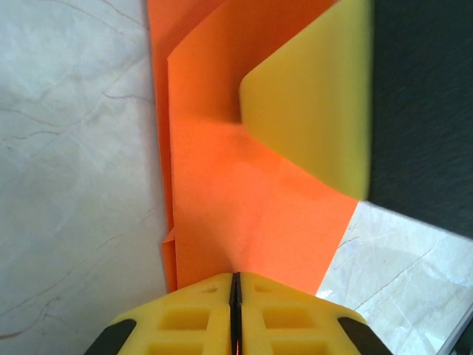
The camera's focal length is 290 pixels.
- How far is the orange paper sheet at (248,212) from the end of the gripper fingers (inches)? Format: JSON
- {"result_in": 1.0}
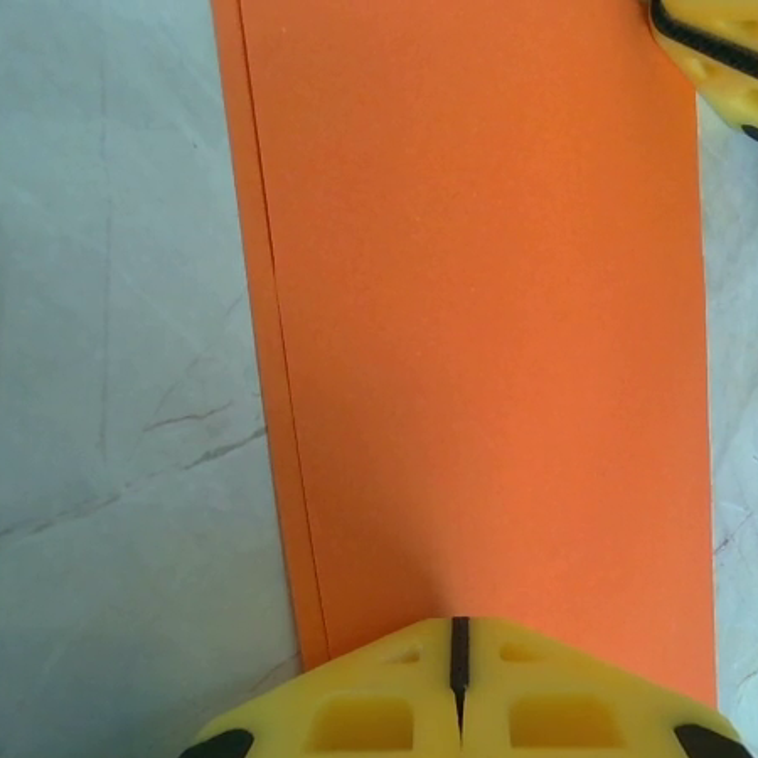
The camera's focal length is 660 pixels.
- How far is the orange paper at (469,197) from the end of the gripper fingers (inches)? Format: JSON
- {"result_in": 2.5}
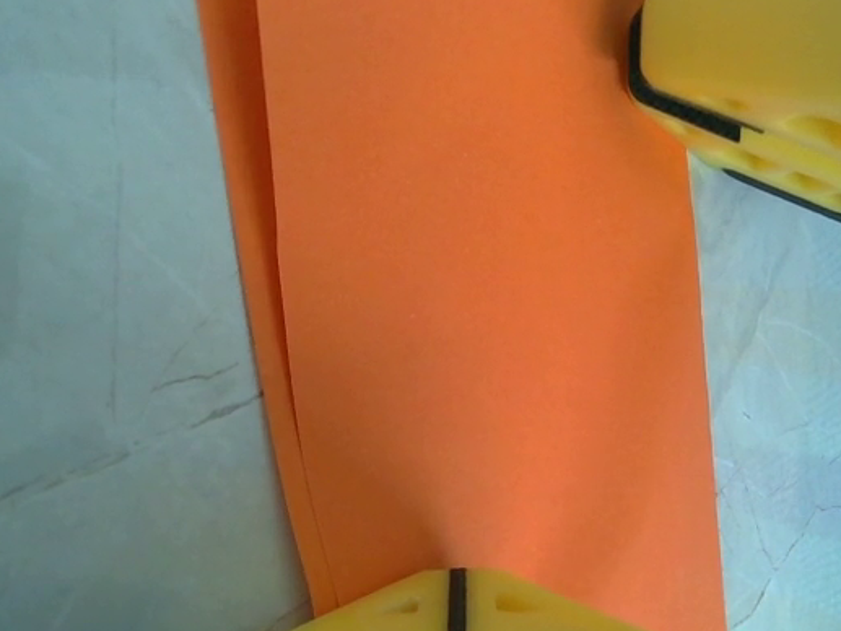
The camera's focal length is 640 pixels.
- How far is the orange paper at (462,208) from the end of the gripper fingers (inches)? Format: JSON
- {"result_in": 2.2}
